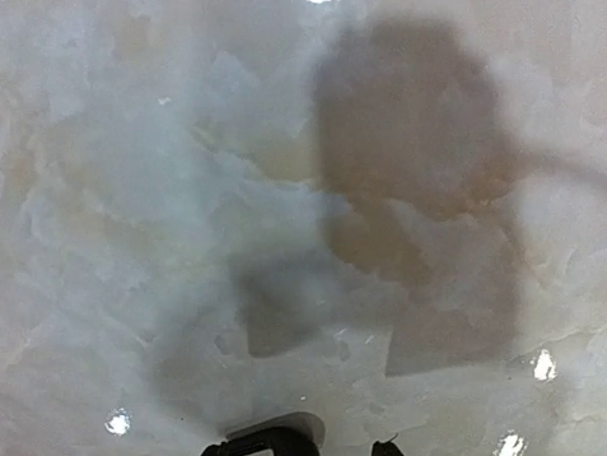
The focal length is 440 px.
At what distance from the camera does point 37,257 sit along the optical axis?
0.366ft

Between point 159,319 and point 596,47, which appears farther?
point 159,319

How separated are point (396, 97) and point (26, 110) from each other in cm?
9.2

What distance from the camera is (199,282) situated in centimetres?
10.7

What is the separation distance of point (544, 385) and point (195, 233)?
0.105 metres

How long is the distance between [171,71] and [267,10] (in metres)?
0.025

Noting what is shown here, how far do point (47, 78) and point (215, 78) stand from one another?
45mm

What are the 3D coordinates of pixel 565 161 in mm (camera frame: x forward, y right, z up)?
(84, 58, 15)

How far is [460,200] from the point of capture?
0.298 feet

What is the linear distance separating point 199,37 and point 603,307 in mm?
119

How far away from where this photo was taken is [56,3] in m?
0.083

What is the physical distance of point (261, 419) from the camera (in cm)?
12.3

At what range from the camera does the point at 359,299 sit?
0.338ft

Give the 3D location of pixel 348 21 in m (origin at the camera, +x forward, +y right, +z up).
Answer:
(0.080, 0.009, 0.041)

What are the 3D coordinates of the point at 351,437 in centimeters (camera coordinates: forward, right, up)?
(12.2, 1.5, -6.4)

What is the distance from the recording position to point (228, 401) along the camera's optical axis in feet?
0.401

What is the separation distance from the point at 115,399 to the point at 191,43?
4.49 inches

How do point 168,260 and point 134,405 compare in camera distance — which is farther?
point 134,405

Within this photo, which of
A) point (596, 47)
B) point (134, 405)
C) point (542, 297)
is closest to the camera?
point (596, 47)

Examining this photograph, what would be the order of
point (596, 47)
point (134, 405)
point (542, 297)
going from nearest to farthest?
1. point (596, 47)
2. point (542, 297)
3. point (134, 405)

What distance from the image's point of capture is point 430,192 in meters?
0.091

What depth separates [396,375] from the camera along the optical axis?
0.362 ft

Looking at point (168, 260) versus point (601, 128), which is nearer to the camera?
point (601, 128)
